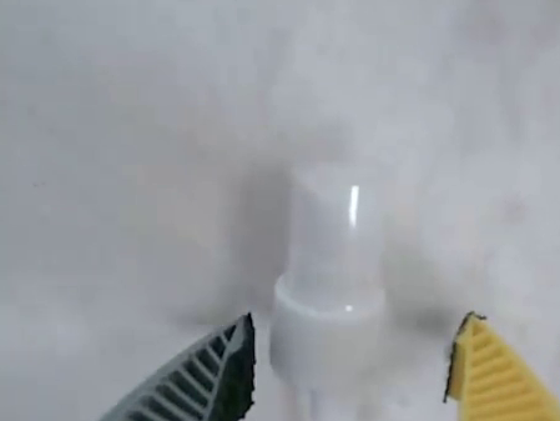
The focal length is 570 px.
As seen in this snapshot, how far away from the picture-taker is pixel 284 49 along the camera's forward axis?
0.111 metres

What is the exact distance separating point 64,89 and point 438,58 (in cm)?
7.5

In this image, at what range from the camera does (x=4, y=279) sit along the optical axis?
133mm

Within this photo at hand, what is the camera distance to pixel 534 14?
0.108m

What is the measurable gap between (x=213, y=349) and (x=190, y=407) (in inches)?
0.75

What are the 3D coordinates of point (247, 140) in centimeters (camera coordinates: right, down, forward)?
(-0.7, -1.5, 11.9)

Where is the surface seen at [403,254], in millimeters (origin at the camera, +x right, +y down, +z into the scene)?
(28, 10, 129)

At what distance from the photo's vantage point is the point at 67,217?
0.417 ft

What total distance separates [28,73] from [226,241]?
5.3 cm

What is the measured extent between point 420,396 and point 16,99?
0.117 m

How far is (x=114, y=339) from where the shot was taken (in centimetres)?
13.9

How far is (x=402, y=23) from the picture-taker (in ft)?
0.358

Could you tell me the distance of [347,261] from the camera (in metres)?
0.114

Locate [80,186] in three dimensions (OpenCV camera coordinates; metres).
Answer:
(-0.043, -0.005, 0.124)

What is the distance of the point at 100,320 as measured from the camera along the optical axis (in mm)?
138

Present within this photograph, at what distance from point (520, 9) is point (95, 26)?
0.264ft

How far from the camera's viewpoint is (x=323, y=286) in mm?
114

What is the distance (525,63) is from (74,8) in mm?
87
